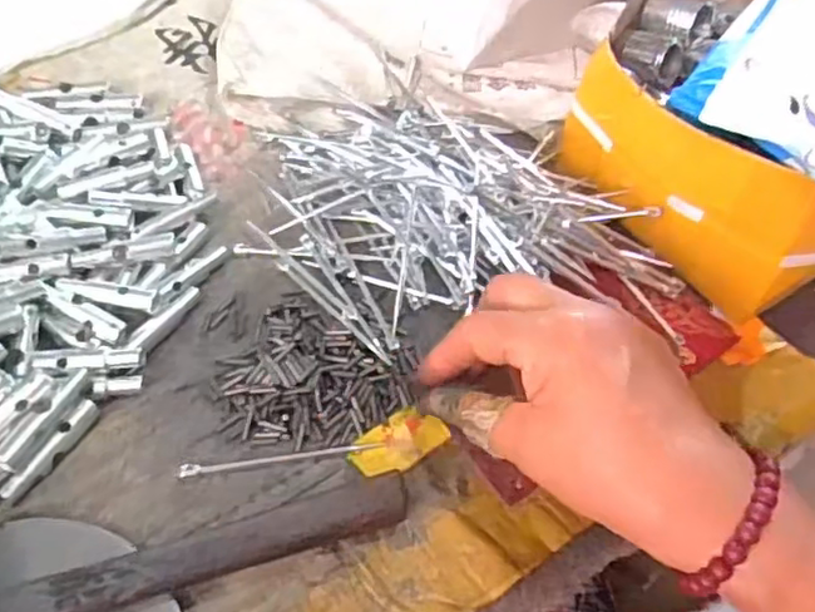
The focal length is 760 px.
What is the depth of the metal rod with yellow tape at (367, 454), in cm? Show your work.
Endpoints: (181, 480), (436, 418)
Actual size ≈ 11.8 cm
Apparent size = √((436 − 181)² + (480 − 418)²) = 262 px
Depth = focal length × actual size ÷ apparent size = 760 × 11.8 ÷ 262 = 34.2 cm
